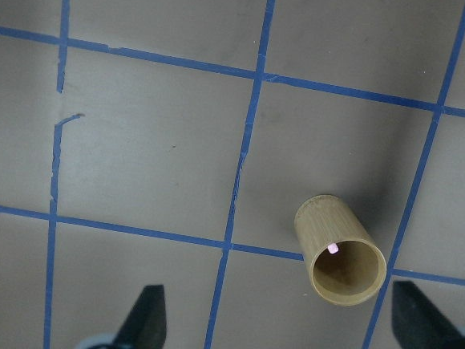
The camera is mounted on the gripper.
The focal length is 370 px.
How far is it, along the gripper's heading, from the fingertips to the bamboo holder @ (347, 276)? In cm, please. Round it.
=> Roughly 27cm.
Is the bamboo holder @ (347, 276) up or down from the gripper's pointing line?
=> Down.
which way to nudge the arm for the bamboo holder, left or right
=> Right.
